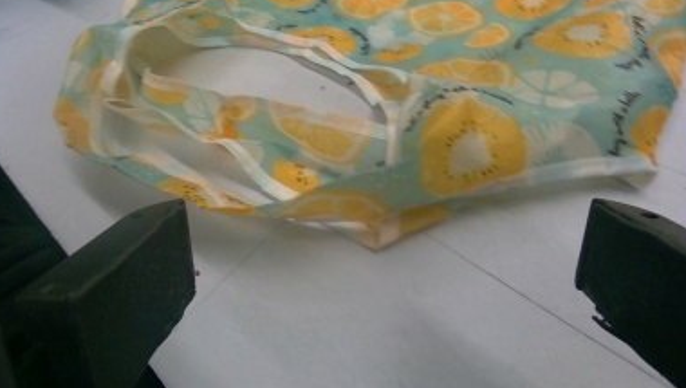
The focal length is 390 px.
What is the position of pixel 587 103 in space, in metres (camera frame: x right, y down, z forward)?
(0.107, -0.039, 0.168)

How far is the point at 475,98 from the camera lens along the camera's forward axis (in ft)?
0.52

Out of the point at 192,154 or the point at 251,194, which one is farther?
the point at 192,154

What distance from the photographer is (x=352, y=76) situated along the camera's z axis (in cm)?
22.7

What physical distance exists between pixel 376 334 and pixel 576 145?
113 millimetres

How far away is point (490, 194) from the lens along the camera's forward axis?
6.87 inches

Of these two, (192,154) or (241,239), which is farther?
(192,154)

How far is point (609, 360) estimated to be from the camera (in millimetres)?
128

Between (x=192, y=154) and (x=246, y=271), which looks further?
(x=192, y=154)

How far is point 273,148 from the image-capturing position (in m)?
0.20

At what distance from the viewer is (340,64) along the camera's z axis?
0.24 metres

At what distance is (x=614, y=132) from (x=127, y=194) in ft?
0.76

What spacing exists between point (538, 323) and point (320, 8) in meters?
0.24

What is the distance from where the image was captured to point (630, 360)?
0.13m

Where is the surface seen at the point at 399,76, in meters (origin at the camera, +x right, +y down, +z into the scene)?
(0.031, -0.064, 0.212)

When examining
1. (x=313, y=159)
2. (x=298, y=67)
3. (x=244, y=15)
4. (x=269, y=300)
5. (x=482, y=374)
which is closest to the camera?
(x=482, y=374)

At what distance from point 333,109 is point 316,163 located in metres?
0.05

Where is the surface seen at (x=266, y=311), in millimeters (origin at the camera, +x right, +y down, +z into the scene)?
(-30, 46, 155)

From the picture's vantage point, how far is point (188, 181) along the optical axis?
160 millimetres

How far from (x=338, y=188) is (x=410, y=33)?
0.501ft

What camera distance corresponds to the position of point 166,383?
143 millimetres

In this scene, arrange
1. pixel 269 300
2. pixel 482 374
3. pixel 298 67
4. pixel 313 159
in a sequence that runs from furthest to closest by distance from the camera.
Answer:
pixel 298 67, pixel 313 159, pixel 269 300, pixel 482 374

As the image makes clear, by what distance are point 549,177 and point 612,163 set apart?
2.8 centimetres
